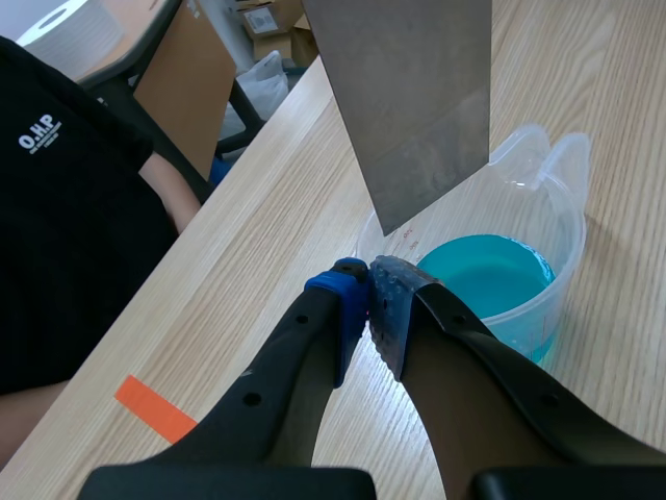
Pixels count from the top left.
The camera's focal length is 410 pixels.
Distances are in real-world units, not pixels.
Measured point to point, pixel (432,174) and pixel (517,223) are 11cm apart.
Ranking pixel (517,223) and the plate at pixel (412,95) by depth, the farther comes out as pixel (517,223).
Measured from the camera, pixel (423,240) is 23cm away.
